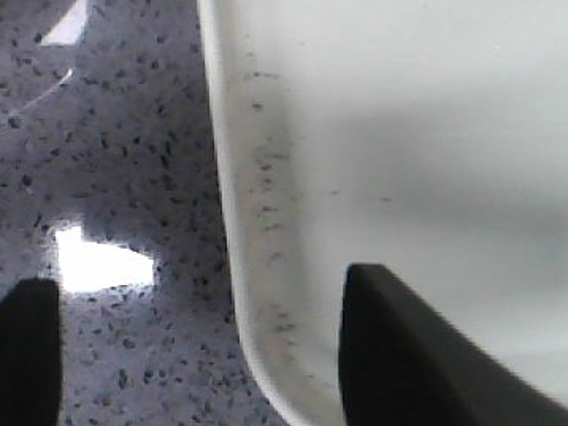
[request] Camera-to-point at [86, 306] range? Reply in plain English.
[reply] The depth of the point at [86, 306] is 0.183 m.
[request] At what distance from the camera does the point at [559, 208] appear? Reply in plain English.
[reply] The camera's distance to the point at [559, 208] comes out to 0.175 m.
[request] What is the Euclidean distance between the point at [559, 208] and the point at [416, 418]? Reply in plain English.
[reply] Taking depth into account, the point at [559, 208] and the point at [416, 418] are 0.092 m apart.
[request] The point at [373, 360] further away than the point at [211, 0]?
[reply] no
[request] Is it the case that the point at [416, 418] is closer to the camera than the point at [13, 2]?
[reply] yes
